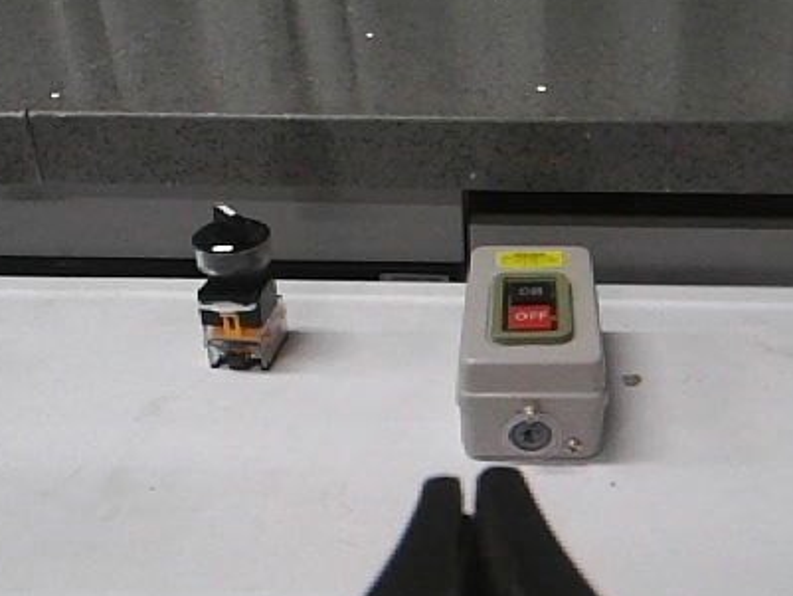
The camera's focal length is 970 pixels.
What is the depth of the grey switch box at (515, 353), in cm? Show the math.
Actual size ≈ 5.4 cm
Endpoints: (461, 353), (602, 353)
Apparent size = 602 − 461 = 141 px
Distance from the camera = focal length × actual size / apparent size = 970 × 5.4 / 141 = 37.1 cm
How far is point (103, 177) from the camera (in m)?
0.503
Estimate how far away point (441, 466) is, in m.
0.391
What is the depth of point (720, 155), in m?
0.472
